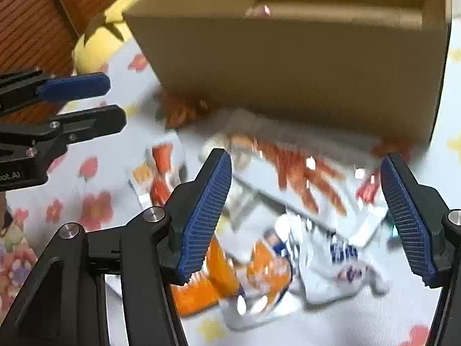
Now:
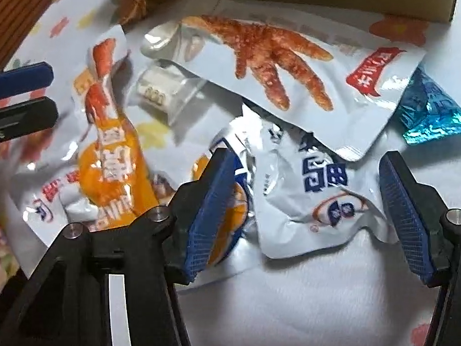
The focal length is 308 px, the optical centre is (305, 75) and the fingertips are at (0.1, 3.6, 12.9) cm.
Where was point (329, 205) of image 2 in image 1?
[347, 270]
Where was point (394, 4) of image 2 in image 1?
[388, 129]
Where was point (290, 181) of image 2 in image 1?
[322, 257]
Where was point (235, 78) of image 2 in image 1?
[279, 189]
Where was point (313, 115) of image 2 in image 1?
[335, 219]
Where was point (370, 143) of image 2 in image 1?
[371, 234]
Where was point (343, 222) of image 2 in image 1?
[355, 280]
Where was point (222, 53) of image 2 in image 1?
[266, 169]
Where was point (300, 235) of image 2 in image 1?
[330, 288]
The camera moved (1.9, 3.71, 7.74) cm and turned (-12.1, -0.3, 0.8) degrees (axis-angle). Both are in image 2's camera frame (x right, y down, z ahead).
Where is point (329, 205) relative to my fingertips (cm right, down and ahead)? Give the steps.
Same point in image 1: (347, 270)
Lens distortion: too large to triangulate
Estimated depth ≈ 11.0 cm
Right of the camera ≈ 0.9 cm
Down from the camera ≈ 5.0 cm
Offset = (right, down, depth) - fingertips = (0.9, 5.0, 11.0) - (0.1, 3.6, 12.9) = (0.8, 1.4, -1.9) cm
Between the fingers? yes
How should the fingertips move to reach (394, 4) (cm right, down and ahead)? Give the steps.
Same point in image 1: (388, 129)
Lens distortion: too large to triangulate
Estimated depth ≈ 17.6 cm
Right of the camera ≈ 5.3 cm
Down from the camera ≈ -4.3 cm
Offset = (right, down, depth) - fingertips = (5.3, -4.3, 17.6) - (0.1, 3.6, 12.9) = (5.2, -7.9, 4.7) cm
Between the fingers? no
